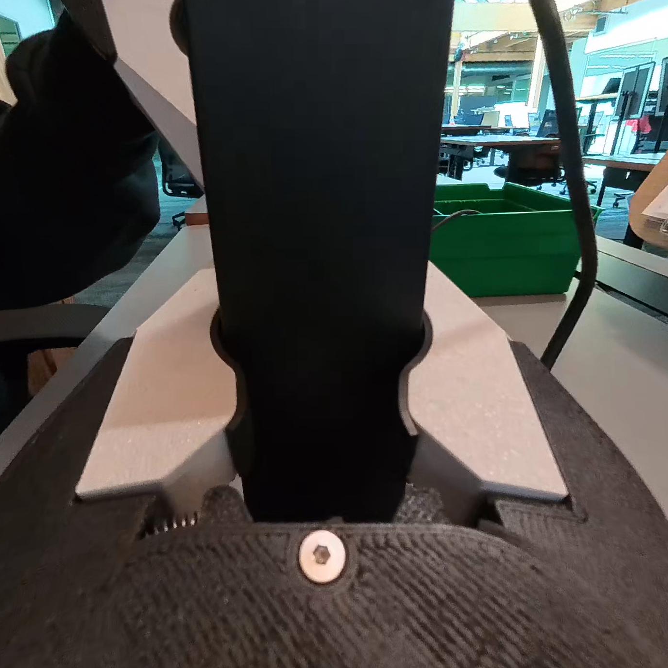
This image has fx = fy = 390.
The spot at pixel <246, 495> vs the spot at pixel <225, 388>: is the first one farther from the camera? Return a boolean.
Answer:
True
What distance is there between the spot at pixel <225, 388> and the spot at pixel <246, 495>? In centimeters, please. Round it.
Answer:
About 5 centimetres
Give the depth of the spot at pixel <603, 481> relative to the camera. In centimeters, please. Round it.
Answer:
About 7 centimetres
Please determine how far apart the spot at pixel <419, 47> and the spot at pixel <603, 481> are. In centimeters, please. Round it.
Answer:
About 8 centimetres
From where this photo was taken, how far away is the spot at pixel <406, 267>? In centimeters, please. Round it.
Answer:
About 8 centimetres
